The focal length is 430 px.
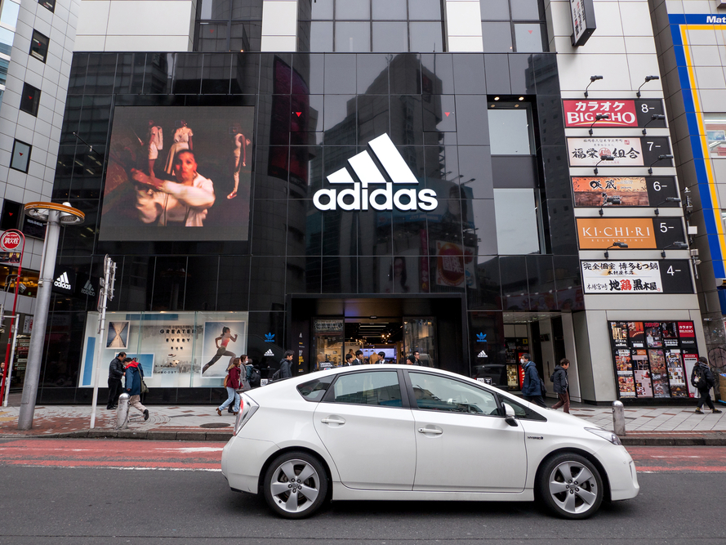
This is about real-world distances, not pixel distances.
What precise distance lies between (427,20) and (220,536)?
20.5 metres

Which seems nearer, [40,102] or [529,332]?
[529,332]

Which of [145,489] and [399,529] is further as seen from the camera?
[145,489]

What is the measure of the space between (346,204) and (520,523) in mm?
13298

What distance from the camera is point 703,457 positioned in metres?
7.96

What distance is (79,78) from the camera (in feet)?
55.5

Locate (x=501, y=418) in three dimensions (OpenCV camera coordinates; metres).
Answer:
(1.43, 1.52, 4.54)

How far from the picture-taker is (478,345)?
1556 centimetres

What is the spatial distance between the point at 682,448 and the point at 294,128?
15282 mm

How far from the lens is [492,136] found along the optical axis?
17.8 m

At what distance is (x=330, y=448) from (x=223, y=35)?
1923 centimetres

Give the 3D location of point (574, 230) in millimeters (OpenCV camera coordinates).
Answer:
(7983, -1582, 16665)

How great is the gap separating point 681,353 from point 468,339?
7573 millimetres

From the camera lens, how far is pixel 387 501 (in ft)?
15.9

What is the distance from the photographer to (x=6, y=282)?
25222 millimetres

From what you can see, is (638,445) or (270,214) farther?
(270,214)

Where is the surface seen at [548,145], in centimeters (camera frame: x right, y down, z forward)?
(735, -504, 1747)

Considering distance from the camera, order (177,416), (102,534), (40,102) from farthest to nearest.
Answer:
(40,102)
(177,416)
(102,534)

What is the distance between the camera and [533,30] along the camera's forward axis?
18854 mm

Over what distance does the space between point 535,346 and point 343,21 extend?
1691 centimetres

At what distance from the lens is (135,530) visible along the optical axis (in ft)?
12.7

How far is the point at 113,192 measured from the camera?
1594cm

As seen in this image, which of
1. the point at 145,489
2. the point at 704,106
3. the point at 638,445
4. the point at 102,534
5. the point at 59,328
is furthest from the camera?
the point at 704,106
